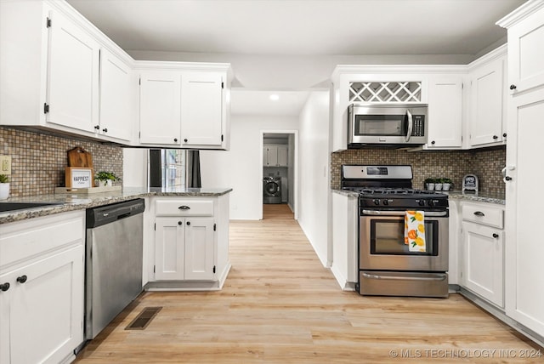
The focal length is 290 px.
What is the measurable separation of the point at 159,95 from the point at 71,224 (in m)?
1.69

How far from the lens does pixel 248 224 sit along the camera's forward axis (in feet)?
19.1

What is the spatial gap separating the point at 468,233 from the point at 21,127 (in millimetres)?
3404

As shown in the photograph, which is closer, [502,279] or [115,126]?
[502,279]

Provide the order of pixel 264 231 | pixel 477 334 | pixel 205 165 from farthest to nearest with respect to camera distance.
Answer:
pixel 205 165 → pixel 264 231 → pixel 477 334

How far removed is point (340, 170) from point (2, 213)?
2.80 meters

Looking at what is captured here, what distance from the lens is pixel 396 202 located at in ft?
8.14

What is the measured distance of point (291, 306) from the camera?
2.29 metres

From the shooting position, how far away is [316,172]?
4.20 meters

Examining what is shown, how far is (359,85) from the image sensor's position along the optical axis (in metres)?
2.95

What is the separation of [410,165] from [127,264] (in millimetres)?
2896

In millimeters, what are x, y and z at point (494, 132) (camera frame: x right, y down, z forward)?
(1912, -428, 2488)

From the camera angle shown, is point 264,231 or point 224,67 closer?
point 224,67

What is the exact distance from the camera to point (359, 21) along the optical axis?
8.39ft

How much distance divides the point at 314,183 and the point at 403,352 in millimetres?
2832

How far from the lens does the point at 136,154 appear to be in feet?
11.8

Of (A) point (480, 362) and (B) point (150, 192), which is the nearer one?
(A) point (480, 362)

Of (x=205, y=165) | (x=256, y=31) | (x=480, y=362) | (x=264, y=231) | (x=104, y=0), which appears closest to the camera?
(x=480, y=362)

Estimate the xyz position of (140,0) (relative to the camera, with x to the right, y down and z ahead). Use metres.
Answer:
(-1.05, -1.45, 2.31)

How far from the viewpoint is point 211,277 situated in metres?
2.53

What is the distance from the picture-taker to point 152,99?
2.83 meters

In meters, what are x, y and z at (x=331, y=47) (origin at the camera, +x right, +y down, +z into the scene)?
(0.64, -1.43, 3.07)

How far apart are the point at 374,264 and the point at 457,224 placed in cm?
82
